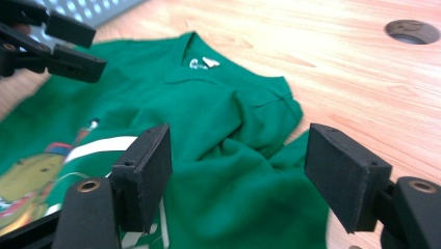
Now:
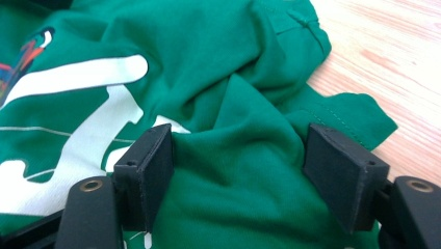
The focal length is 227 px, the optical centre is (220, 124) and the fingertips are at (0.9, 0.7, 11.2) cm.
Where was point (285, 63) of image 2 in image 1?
[263, 130]
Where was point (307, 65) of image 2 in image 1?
[281, 131]
